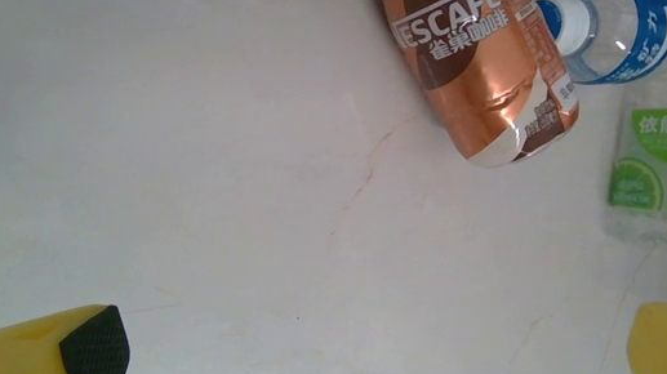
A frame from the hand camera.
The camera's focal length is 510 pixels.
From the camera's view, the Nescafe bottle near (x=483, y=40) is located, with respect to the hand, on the right.
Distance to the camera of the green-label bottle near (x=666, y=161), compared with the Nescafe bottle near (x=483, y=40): farther.
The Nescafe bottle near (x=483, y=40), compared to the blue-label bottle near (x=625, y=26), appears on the left side in the image.
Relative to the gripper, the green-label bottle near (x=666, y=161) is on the right.
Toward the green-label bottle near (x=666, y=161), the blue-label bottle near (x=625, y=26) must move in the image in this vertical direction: down.
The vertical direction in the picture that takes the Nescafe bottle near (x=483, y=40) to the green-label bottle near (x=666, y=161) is down.
